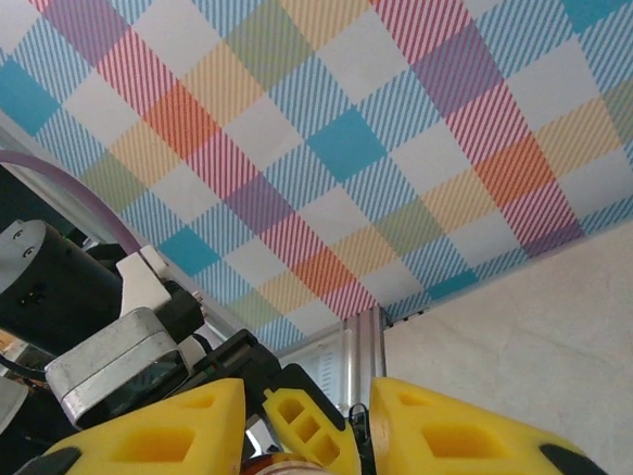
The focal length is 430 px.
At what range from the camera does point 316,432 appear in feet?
0.614

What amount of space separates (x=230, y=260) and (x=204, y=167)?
18.5cm

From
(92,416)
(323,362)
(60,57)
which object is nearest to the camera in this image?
(92,416)

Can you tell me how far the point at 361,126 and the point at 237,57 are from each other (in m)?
0.193

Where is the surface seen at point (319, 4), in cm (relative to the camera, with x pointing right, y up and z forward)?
(0.4, 28.5, 52.2)

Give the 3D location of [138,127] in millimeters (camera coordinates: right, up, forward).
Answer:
(-270, 166, 635)

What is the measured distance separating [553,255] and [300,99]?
0.430m

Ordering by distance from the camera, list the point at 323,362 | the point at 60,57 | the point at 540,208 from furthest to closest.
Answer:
the point at 323,362 → the point at 540,208 → the point at 60,57

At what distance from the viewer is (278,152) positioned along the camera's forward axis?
64.0 cm

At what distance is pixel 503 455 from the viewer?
0.203ft

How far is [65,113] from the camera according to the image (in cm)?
63.2

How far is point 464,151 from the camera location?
61.6cm

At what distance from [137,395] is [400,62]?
52.0 cm

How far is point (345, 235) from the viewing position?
716 millimetres

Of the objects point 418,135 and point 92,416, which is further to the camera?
point 418,135

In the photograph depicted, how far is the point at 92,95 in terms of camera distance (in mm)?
612

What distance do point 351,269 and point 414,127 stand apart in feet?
0.893

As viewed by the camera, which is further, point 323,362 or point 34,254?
point 323,362

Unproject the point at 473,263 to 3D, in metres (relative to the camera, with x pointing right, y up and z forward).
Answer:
(0.266, -0.044, 0.731)

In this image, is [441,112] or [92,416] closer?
[92,416]

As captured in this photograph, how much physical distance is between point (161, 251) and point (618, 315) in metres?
0.693

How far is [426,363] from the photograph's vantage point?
63.9 cm

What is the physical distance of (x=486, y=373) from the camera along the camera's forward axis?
565 millimetres
